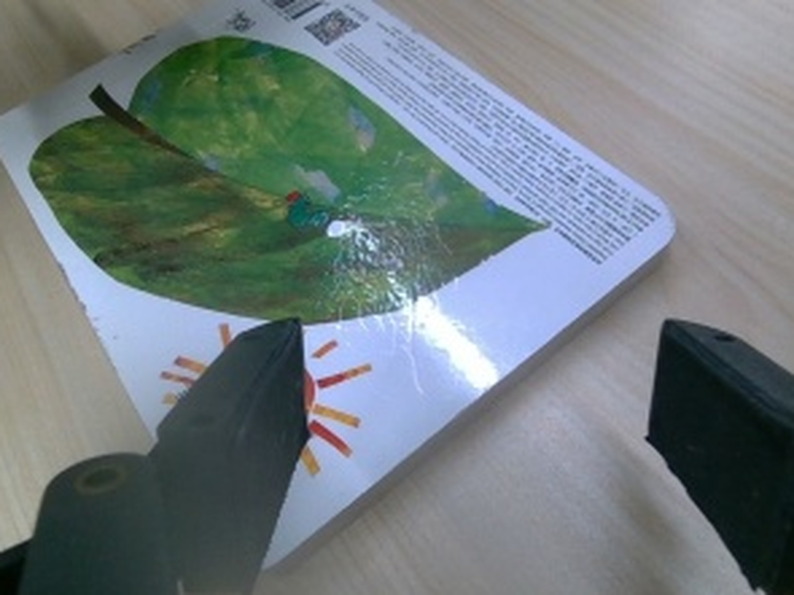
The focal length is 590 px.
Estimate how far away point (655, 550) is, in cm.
11.3
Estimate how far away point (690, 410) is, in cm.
8.6
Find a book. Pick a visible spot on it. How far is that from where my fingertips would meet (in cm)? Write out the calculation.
Where the fingertips would meet: pixel (472, 367), depth ≈ 11.2 cm
Book: pixel (278, 168), depth ≈ 16.3 cm
Forward = object depth - fingertip depth = 16.3 - 11.2 = 5.1 cm
Right of the fingertips ≈ -5.0 cm
Down from the fingertips ≈ -5.2 cm
Distance = √(forward² + right² + down²) = √(5.1² + (-5.0)² + (-5.2)²) = 8.8 cm
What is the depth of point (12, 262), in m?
0.178
